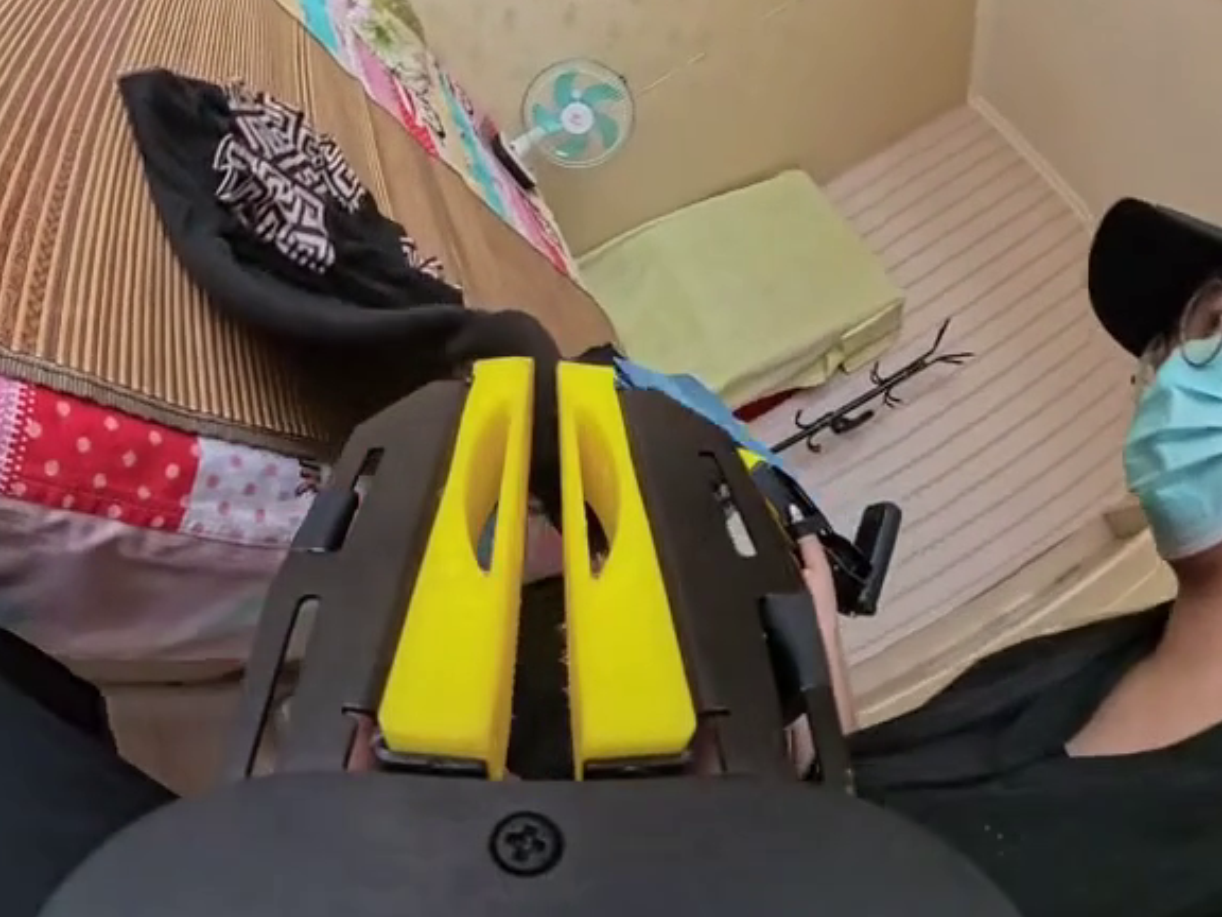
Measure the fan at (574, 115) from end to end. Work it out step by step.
Actual size ≈ 36.2 cm
Edges: (525, 101), (629, 131)
Size in pixels = sqrt((629 - 525)^2 + (131 - 101)^2) = 108 px
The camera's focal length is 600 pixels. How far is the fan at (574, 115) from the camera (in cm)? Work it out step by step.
Depth = focal length * actual size / size in pixels = 600 * 36.2 / 108 = 201.1 cm
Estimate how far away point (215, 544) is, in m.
0.352
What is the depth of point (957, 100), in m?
2.750
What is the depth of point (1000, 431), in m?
2.378
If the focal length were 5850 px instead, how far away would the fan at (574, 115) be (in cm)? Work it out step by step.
Depth = focal length * actual size / size in pixels = 5850 * 36.2 / 108 = 1960.8 cm
